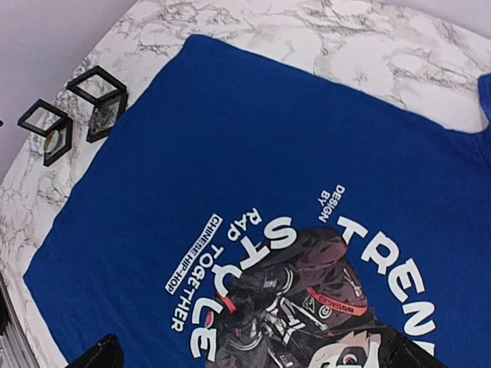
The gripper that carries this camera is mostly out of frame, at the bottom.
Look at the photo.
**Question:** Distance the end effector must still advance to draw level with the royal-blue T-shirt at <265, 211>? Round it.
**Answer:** 0.19 m more.

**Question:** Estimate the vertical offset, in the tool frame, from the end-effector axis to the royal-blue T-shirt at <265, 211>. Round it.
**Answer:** It's 0.05 m down.

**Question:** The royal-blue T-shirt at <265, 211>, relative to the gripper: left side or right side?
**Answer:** Right, no doubt.

